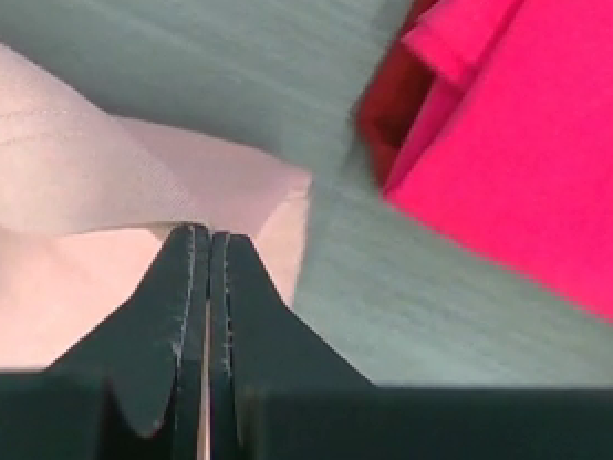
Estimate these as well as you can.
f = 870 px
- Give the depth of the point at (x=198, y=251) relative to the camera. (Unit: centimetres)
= 12.8
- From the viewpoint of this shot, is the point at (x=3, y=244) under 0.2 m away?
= No
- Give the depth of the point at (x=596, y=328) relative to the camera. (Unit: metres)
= 0.402
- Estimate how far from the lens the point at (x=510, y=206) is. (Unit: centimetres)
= 33.3
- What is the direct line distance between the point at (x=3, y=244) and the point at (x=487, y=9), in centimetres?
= 20.5
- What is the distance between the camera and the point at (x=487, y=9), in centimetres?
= 32.8
